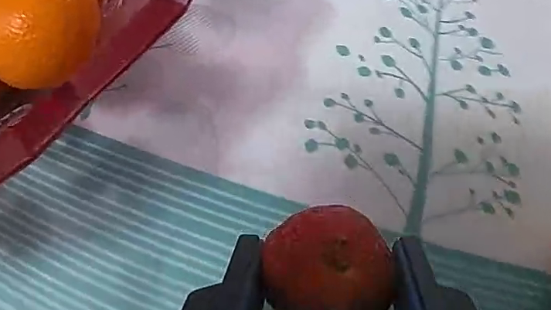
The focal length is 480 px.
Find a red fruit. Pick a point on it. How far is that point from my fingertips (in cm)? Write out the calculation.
Where the fingertips would meet: pixel (320, 255), depth ≈ 13.1 cm
Red fruit: pixel (328, 270), depth ≈ 10.5 cm
Forward = object depth − fingertip depth = 10.5 − 13.1 = -2.6 cm
Right of the fingertips ≈ 0.2 cm
Down from the fingertips ≈ -0.3 cm
Total distance = √(forward² + right² + down²) = √((-2.6)² + 0.2² + (-0.3)²) = 2.6 cm
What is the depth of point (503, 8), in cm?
21.3
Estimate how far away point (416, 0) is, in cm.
20.9
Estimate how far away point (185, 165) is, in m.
0.162
